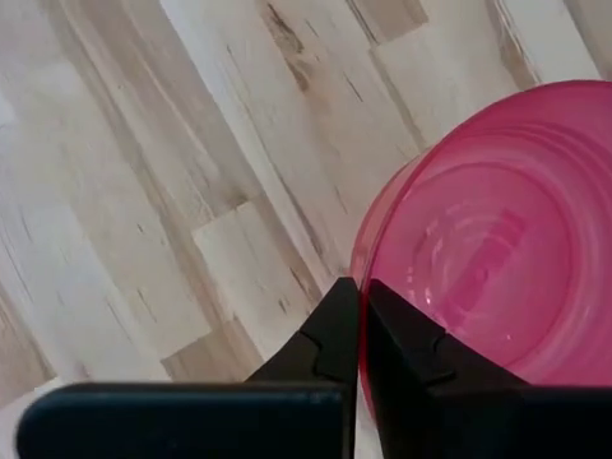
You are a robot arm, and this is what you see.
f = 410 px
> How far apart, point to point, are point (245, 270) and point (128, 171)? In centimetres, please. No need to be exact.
8 centimetres
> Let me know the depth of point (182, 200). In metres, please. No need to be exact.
0.21 metres
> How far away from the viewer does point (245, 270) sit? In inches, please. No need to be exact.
9 inches
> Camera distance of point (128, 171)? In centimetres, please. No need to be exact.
21 centimetres
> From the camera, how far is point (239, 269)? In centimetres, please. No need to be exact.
22 centimetres
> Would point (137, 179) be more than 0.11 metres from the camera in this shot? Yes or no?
yes
